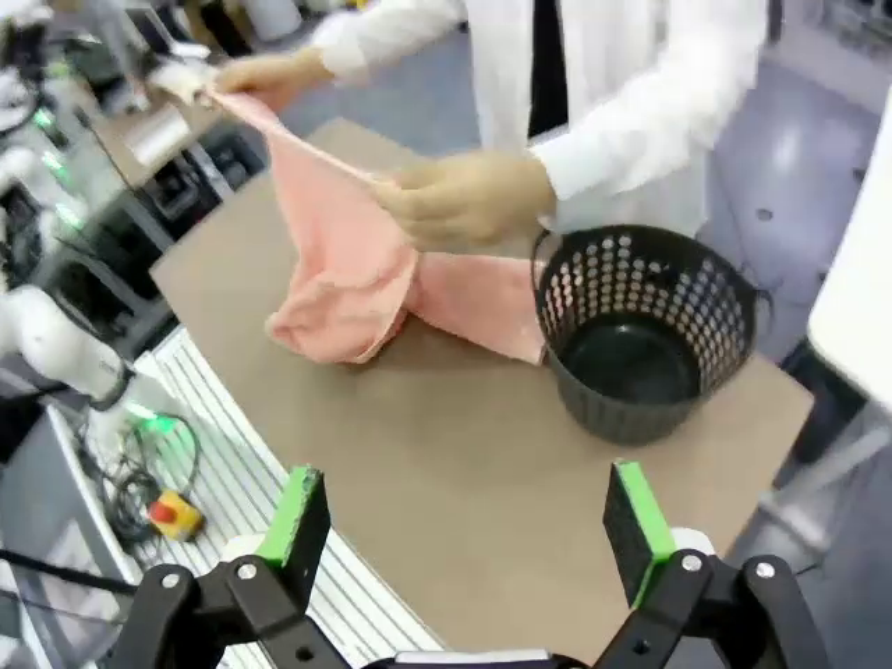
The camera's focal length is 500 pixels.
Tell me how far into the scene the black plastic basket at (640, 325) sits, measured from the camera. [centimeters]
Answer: 70.8 cm
